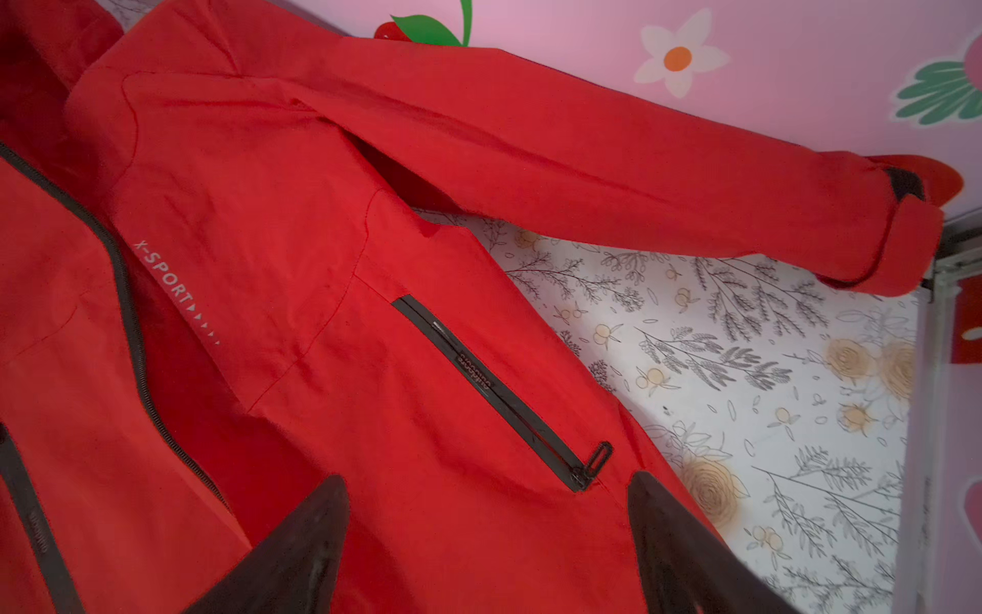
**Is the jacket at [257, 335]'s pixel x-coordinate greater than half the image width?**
No.

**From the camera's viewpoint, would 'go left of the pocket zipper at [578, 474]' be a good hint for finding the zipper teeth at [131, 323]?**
Yes.

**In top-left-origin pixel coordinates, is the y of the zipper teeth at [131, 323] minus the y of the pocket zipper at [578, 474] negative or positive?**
Negative.

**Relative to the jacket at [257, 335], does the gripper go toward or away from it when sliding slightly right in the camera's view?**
Away from.

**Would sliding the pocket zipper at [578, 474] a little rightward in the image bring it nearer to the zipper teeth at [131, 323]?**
No.

